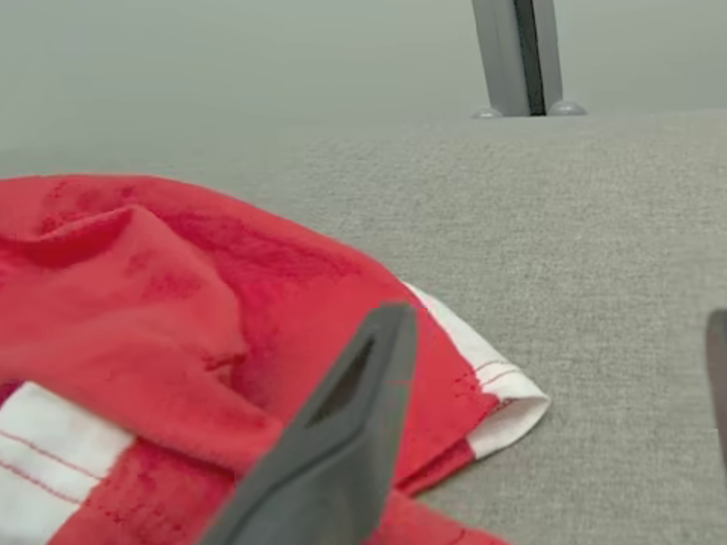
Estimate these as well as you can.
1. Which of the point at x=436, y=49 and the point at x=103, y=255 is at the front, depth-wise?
Of the point at x=436, y=49 and the point at x=103, y=255, the lower depth value goes to the point at x=103, y=255.
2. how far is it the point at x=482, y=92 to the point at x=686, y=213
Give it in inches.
Measured point to point, the point at x=482, y=92 and the point at x=686, y=213 are 17.4 in apart.
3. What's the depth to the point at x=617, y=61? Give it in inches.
The picture puts the point at x=617, y=61 at a depth of 24.8 in.
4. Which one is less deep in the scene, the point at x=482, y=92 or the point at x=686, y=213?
The point at x=482, y=92 and the point at x=686, y=213 differ in depth, and the closer of them is the point at x=686, y=213.
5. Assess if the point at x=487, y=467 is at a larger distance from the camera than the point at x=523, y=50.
no
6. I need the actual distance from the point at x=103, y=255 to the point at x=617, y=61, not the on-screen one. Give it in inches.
Measured point to point, the point at x=103, y=255 and the point at x=617, y=61 are 19.7 in apart.
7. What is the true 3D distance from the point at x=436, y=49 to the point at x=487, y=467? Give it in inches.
The real-world distance between the point at x=436, y=49 and the point at x=487, y=467 is approximately 21.5 in.
